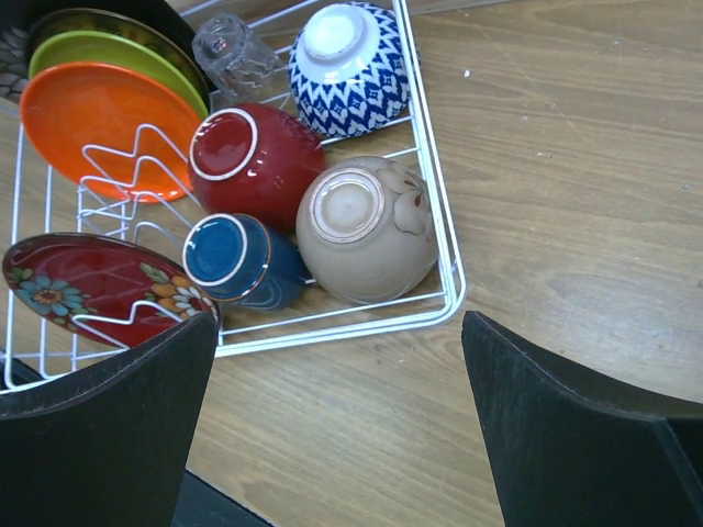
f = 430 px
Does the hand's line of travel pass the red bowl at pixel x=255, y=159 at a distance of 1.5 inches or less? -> No.
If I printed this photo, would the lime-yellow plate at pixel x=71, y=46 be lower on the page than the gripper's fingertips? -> No.
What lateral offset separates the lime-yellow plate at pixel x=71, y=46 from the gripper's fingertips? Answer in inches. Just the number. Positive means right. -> -8.4
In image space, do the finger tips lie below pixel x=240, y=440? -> No.
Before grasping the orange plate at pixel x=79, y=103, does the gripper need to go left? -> Yes.
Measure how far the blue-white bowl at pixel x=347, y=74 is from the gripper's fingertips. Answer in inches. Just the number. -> 9.5
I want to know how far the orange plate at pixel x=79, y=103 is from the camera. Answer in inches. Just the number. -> 13.7
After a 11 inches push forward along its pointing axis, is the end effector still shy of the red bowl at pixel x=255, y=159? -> No.
